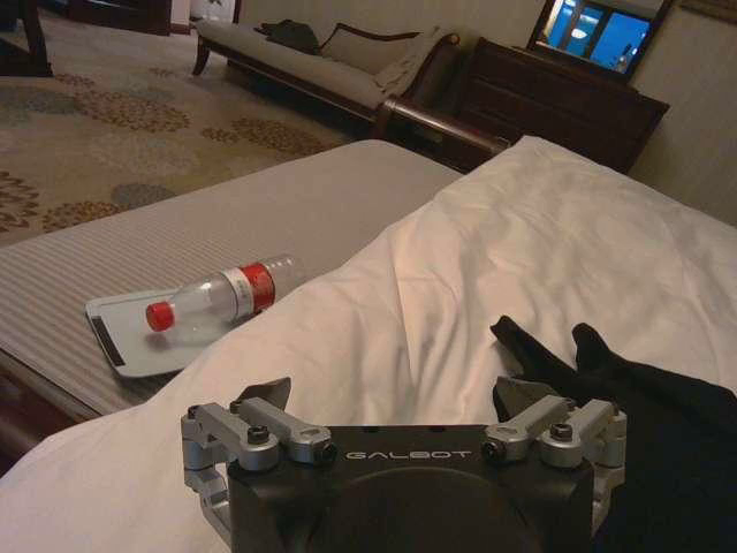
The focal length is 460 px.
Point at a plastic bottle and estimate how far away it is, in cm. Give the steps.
Position in the image: (203, 310)
Edge pixels: (155, 331), (302, 268)
Span in pixels = sqrt((302 - 155)^2 + (331 - 268)^2) = 160 px
Actual span: about 20.6 cm
Distance = focal length * actual span / span in pixels = 460 * 20.6 / 160 = 59.2 cm
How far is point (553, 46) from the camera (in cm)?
285.0
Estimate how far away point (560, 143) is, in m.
2.648
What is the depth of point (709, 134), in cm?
273.4
